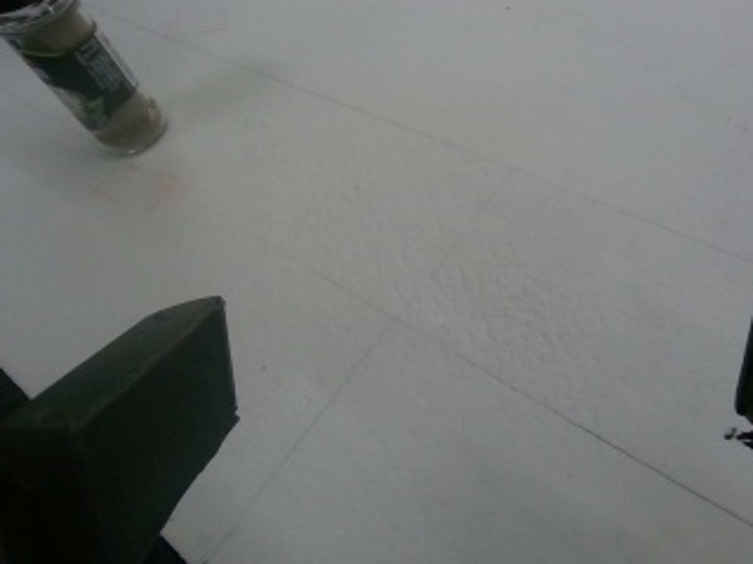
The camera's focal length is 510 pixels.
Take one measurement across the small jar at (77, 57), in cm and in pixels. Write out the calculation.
True span ≈ 3.6 cm
Edges: (48, 86), (100, 35)
Apparent span = √((100 − 48)² + (86 − 35)²) = 73 px
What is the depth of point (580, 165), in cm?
23.8
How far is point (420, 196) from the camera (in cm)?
24.1
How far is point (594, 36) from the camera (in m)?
0.286
